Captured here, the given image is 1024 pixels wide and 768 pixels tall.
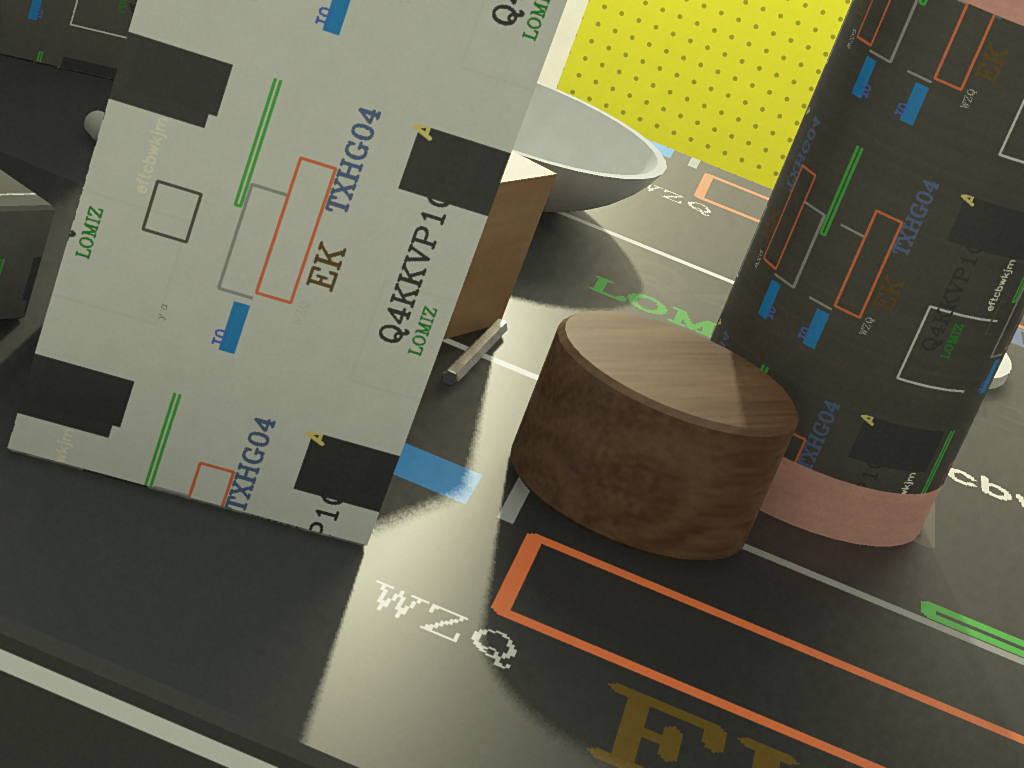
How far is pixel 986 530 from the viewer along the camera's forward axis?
21.35 inches

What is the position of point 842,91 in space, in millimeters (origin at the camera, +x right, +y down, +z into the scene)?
(77, -68, 480)

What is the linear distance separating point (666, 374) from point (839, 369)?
50mm

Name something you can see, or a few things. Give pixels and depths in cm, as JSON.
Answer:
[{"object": "cylinder", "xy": [652, 436], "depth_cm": 44.2}]

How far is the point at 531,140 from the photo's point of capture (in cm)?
71.1

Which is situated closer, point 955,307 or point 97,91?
point 955,307

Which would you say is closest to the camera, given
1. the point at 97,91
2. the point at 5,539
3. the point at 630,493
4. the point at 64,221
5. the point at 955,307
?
the point at 5,539

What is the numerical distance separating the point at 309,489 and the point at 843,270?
147mm

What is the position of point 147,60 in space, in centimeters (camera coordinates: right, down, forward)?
(-6.5, -5.7, 36.6)

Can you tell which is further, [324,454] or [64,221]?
[64,221]

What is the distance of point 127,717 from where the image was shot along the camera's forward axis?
340 mm

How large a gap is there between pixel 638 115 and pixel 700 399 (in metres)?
2.300

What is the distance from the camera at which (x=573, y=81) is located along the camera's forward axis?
8.934 feet

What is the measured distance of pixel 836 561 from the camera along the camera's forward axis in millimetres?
487

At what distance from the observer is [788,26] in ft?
8.691

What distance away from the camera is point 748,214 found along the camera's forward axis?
29.89 inches

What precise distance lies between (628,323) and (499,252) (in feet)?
0.208

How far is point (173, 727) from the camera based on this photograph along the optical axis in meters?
0.339
